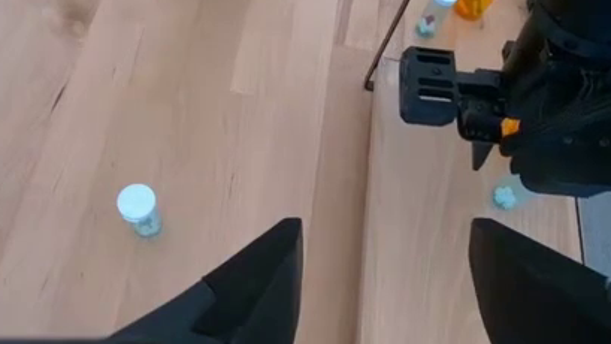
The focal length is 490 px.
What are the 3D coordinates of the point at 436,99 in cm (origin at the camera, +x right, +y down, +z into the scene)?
(8.2, -4.5, 29.4)

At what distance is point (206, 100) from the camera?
1.527 feet

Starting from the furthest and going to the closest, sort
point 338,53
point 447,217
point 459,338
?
1. point 338,53
2. point 447,217
3. point 459,338

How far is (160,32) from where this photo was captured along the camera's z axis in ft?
1.592

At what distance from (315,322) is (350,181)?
13.2 centimetres

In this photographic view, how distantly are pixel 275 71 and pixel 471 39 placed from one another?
0.781 ft

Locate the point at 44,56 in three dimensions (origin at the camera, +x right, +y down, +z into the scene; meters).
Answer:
(-0.241, -0.108, 0.456)

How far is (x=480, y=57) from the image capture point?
54.0 cm

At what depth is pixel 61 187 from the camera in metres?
0.414

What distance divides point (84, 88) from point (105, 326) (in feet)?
0.696

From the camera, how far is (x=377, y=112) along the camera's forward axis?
0.437m

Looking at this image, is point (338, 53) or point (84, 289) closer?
point (84, 289)

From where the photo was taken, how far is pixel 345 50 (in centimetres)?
51.4

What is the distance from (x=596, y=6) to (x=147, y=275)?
0.362 meters

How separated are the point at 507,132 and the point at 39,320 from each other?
1.194 ft

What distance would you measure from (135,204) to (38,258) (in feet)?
0.337

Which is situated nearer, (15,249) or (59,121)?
(15,249)

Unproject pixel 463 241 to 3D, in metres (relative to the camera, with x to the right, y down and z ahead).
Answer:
(0.135, 0.059, 0.402)

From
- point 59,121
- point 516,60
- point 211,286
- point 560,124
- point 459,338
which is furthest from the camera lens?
point 59,121

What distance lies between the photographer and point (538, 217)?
0.422 m

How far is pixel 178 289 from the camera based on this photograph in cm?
39.8

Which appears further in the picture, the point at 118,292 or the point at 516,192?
the point at 516,192

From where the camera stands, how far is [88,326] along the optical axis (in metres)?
0.378
